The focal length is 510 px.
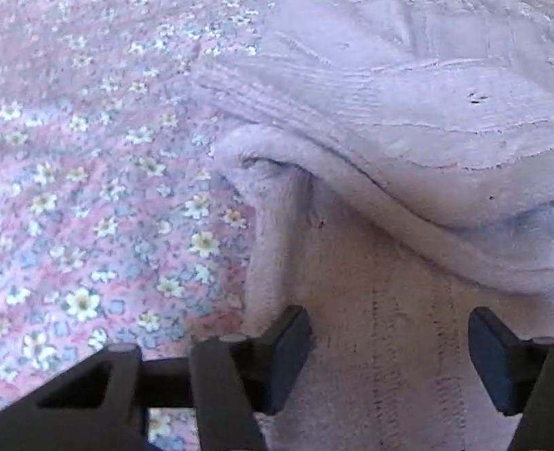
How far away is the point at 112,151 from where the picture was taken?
20.5 centimetres

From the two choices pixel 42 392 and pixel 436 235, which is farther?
pixel 436 235

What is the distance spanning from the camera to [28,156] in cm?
19.6

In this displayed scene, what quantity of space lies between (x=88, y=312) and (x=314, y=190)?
9.9 centimetres

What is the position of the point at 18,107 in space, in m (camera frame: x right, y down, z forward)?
(-0.124, -0.052, 0.214)

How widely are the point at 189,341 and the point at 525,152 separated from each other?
0.485ft

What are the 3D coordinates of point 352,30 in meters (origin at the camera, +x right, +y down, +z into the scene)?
(0.042, -0.117, 0.288)

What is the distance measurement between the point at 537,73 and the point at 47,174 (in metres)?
0.312

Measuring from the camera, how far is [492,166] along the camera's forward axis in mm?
188

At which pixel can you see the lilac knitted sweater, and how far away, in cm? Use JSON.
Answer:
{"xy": [414, 129], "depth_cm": 20.9}

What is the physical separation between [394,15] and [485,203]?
19.6cm

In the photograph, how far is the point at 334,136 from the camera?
20.2cm

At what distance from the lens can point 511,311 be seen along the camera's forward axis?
0.176 metres

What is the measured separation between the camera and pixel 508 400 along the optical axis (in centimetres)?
9.8

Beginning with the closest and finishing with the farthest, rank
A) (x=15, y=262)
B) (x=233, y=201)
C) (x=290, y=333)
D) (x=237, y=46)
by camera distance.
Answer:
(x=290, y=333), (x=15, y=262), (x=233, y=201), (x=237, y=46)

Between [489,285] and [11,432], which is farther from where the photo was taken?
[489,285]

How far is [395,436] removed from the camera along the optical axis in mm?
146

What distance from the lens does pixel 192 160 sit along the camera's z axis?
0.683ft

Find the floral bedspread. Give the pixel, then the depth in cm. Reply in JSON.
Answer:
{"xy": [6, 184], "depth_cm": 18.5}
